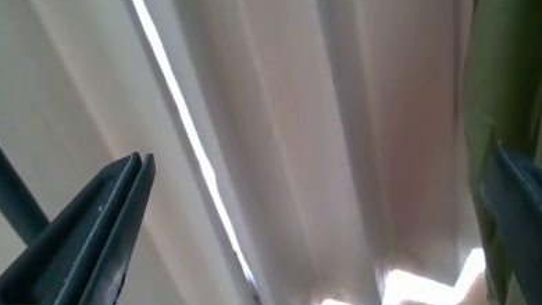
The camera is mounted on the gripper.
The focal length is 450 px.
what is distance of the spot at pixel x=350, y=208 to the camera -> 65.1 cm
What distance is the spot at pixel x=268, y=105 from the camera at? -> 54.0 cm
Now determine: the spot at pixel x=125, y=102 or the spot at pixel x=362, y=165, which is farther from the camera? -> the spot at pixel x=362, y=165
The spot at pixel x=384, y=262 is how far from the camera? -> 76.2 cm
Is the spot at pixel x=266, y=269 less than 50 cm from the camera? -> no
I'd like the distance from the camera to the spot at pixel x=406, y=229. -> 73.0 cm
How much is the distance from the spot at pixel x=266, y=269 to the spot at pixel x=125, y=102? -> 32.5 cm
